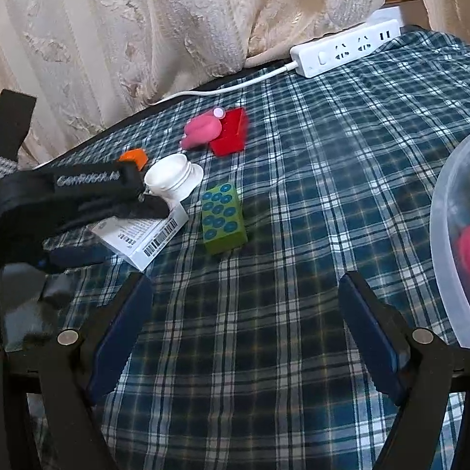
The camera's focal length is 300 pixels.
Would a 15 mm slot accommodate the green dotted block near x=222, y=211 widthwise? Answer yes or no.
no
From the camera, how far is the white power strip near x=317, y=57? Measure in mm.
378 mm
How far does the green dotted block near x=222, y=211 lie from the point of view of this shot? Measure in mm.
226 mm
